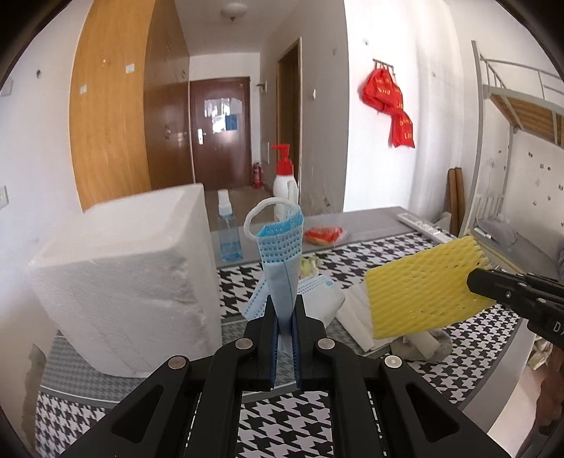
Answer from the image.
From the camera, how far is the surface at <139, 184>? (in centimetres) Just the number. 108.3
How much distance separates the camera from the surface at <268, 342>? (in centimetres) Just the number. 8.2
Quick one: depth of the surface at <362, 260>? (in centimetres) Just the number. 38.7
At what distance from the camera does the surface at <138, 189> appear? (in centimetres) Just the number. 109.1
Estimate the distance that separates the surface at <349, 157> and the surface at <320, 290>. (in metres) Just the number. 1.355
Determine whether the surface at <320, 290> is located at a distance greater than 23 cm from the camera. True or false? False
